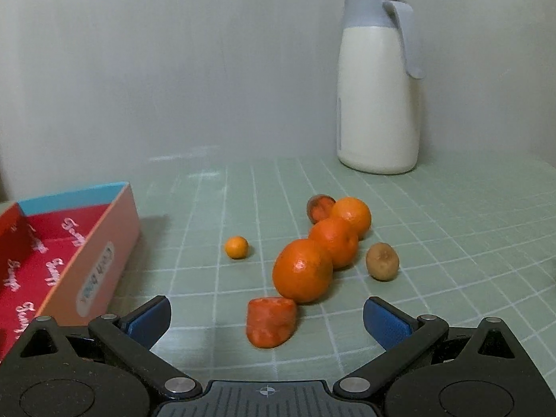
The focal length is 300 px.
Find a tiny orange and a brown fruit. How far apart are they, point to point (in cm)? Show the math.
Tiny orange: at (235, 247), depth ≈ 24.7 cm
Brown fruit: at (382, 258), depth ≈ 20.6 cm
Gap across the image ≈ 11.0 cm
Depth gap = 24.7 - 20.6 = 4.1 cm
Total distance = sqrt(gap across the image^2 + depth gap^2) = sqrt(11.0^2 + 4.1^2) = 11.7 cm
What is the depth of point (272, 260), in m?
0.249
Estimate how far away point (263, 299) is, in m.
0.183
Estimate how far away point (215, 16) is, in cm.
39.4
